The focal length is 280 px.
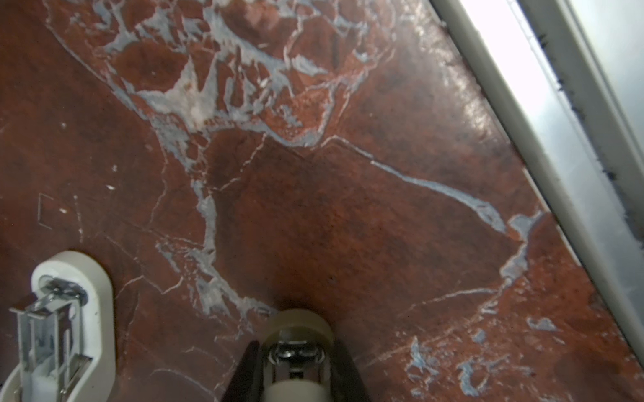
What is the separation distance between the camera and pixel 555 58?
0.08 m

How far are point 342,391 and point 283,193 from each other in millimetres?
53

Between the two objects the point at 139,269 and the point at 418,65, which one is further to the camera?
the point at 139,269

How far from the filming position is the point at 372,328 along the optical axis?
0.346 feet

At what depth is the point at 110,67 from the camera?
0.262ft

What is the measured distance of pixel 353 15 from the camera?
74 millimetres

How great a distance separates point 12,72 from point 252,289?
0.10m

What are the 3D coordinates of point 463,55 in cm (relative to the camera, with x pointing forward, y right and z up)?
(7.6, 3.6, 3.6)

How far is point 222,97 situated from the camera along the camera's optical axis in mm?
81

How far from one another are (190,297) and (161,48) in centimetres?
8.1

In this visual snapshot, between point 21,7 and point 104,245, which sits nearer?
point 21,7

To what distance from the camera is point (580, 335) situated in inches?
4.01

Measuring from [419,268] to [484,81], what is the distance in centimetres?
5.5

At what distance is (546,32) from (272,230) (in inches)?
3.53

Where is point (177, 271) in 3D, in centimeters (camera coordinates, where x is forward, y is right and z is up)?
(10.2, -5.5, -2.5)

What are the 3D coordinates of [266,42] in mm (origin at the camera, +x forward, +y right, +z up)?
(76, -16, 41)

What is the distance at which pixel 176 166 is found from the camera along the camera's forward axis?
0.09m

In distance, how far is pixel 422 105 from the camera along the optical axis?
8.0cm

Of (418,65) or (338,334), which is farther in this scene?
(338,334)

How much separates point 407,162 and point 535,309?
2.52 inches

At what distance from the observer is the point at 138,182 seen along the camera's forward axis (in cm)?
9.1
